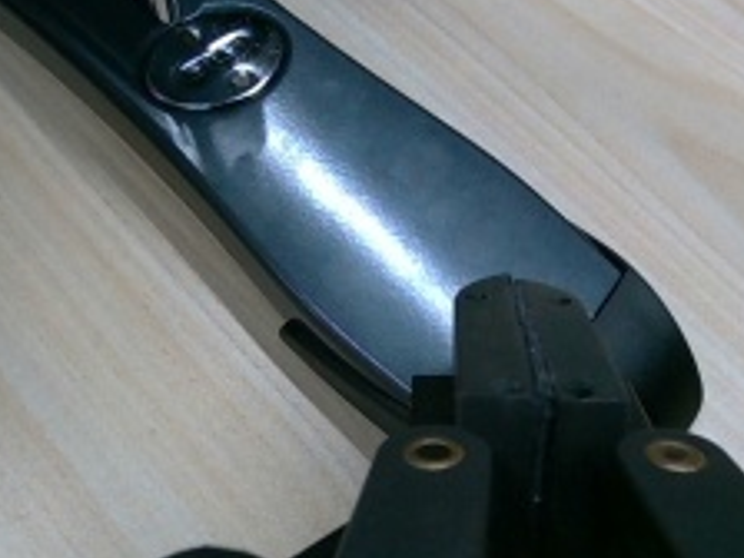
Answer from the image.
Query: Is the 4 centimetres opening of the gripper too small for the shiny anvil? Reply YES or NO.
Result: NO
Query: Which way must the shiny anvil move to be centred horizontally in the photo, right or left?
Result: right
